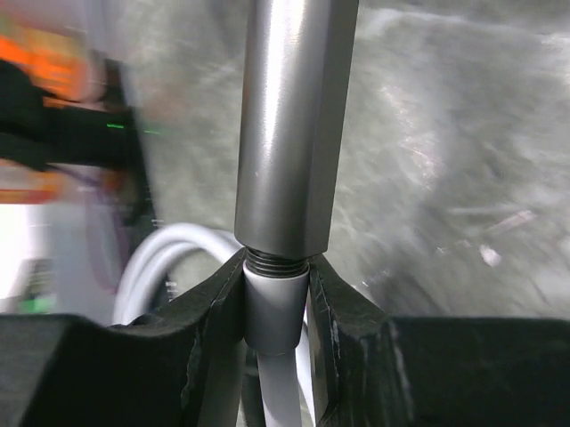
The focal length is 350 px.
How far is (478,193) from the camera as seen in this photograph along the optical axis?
14.2cm

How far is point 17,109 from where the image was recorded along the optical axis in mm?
298

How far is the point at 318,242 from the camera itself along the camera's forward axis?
0.349 ft

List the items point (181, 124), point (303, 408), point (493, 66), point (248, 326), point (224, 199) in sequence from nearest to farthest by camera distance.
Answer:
1. point (248, 326)
2. point (493, 66)
3. point (303, 408)
4. point (224, 199)
5. point (181, 124)

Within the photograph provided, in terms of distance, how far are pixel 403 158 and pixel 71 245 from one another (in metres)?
0.530

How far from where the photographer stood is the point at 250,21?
0.096 metres

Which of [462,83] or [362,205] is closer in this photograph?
[462,83]

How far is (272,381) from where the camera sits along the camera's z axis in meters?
0.121

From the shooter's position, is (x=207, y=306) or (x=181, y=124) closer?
(x=207, y=306)

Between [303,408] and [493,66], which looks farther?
[303,408]

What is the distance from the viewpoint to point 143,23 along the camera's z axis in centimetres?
36.9

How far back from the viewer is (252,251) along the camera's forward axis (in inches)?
4.34

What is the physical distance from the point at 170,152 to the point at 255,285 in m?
0.245

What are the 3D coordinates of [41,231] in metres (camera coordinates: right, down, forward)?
(-0.478, 0.038, 0.662)

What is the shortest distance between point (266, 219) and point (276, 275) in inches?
0.79

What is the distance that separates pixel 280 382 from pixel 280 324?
0.081 ft

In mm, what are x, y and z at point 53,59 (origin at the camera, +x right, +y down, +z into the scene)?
(-357, -229, 520)

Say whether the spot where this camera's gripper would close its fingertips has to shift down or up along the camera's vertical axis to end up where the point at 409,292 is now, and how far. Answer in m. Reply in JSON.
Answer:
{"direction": "down", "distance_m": 0.019}

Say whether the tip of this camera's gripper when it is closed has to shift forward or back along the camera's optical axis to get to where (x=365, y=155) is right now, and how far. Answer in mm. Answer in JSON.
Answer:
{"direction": "forward", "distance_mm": 29}

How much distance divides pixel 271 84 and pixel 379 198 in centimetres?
9.8

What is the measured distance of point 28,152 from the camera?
0.316 meters

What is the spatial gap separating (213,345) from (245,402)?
0.164 metres

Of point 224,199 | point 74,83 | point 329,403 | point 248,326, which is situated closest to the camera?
point 329,403

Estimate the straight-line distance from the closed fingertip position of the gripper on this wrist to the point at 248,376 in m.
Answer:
0.105

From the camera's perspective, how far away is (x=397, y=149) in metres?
0.167

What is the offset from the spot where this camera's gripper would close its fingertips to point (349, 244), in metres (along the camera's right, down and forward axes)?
(0.036, -0.001, 0.035)

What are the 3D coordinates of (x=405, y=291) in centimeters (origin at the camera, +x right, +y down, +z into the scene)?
(5.3, 3.7, 16.2)
